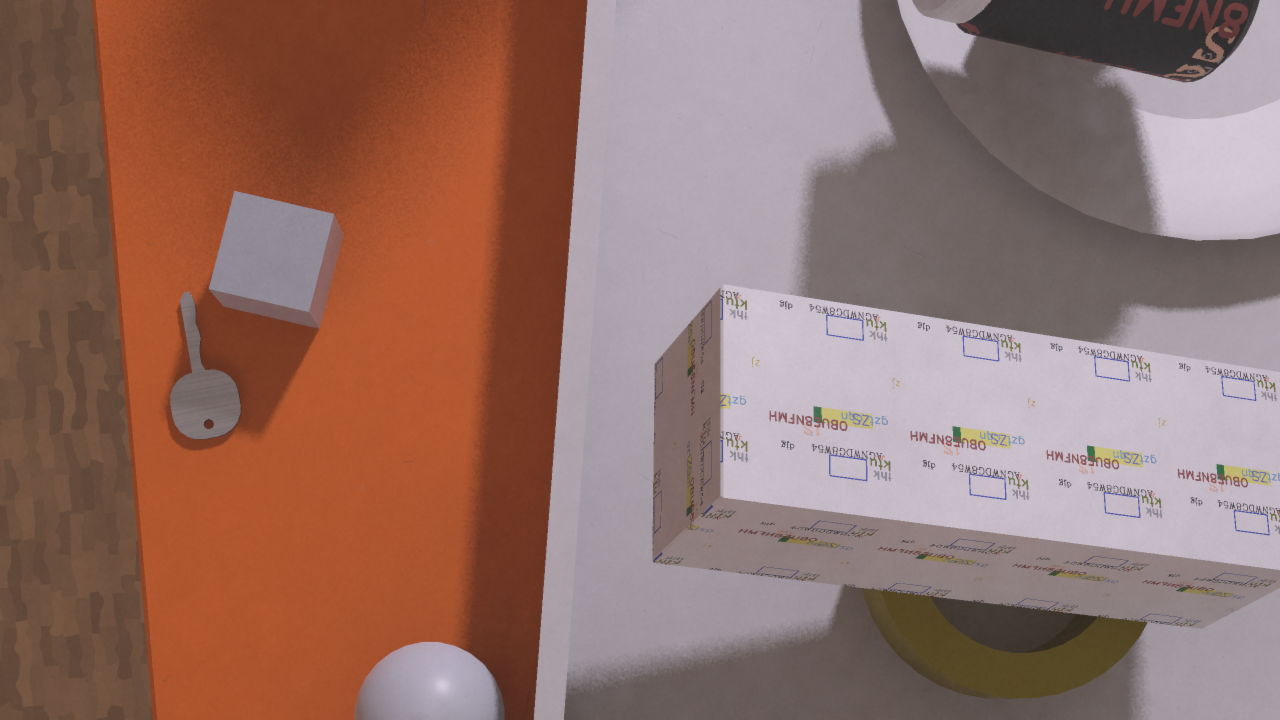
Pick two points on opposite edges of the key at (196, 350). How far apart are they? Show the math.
Real size ≈ 5.9 cm
Edges: (187, 292), (211, 438)
Size in pixels = √((211 - 187)² + (438 - 292)²) = 148 px
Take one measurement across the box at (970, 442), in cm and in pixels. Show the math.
Real size ≈ 10.0 cm
Edges: (952, 598), (985, 326)
Size in pixels = √((985 - 952)² + (598 - 326)²) = 274 px
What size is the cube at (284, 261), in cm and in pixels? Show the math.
Real size ≈ 4.5 cm
Edges: (220, 245), (333, 273)
Size in pixels = √((333 - 220)² + (273 - 245)²) = 116 px
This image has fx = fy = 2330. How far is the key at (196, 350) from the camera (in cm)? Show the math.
Distance from the camera = focal length · real size / size in pixels = 2330 · 5.9 / 148 = 92.9 cm
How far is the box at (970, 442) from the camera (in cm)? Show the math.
Distance from the camera = focal length · real size / size in pixels = 2330 · 10.0 / 274 = 85.0 cm
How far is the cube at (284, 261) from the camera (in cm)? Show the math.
Distance from the camera = focal length · real size / size in pixels = 2330 · 4.5 / 116 = 90.4 cm
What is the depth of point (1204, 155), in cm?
93.9
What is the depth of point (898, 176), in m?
0.94
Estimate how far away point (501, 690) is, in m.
0.91
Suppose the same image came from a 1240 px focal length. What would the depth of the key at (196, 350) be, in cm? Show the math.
Distance from the camera = focal length · real size / size in pixels = 1240 · 5.9 / 148 = 49.4 cm
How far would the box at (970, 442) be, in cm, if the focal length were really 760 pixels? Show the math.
Distance from the camera = focal length · real size / size in pixels = 760 · 10.0 / 274 = 27.7 cm
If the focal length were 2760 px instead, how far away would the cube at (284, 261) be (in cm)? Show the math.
Distance from the camera = focal length · real size / size in pixels = 2760 · 4.5 / 116 = 107.1 cm
